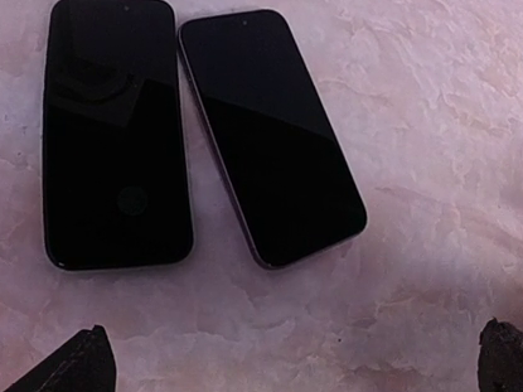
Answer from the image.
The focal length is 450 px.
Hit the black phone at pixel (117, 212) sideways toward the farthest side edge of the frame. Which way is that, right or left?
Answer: right
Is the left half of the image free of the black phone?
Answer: no
